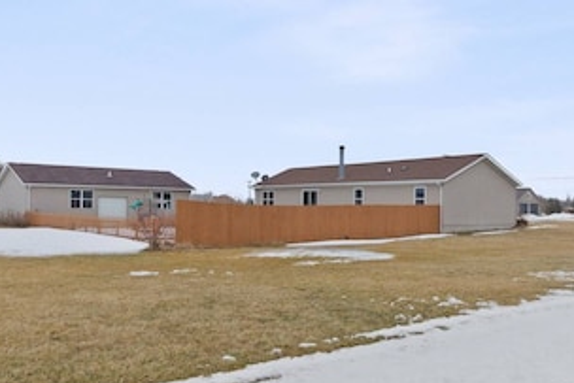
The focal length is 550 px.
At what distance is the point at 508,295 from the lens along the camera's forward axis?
10653 millimetres

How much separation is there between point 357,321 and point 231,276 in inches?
206

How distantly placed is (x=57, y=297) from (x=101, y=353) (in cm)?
391

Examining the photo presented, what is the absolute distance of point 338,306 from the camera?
9365 millimetres

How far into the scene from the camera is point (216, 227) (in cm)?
2174

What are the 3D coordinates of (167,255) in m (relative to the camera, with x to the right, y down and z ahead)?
(-3.90, 2.12, 17.72)

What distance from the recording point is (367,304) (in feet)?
31.2

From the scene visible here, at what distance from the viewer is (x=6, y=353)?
20.5 ft

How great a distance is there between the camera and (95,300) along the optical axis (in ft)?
30.9

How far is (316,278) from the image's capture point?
1269 centimetres

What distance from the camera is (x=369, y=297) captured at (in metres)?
10.2

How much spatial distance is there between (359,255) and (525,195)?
5923cm

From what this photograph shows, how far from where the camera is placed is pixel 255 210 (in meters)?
22.8

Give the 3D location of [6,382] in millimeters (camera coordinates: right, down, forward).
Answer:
(-2771, 1893, 5331)

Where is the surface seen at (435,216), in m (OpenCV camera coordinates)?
(8.14, 1.40, 30.20)

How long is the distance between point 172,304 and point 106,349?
108 inches

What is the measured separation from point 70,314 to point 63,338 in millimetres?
1457
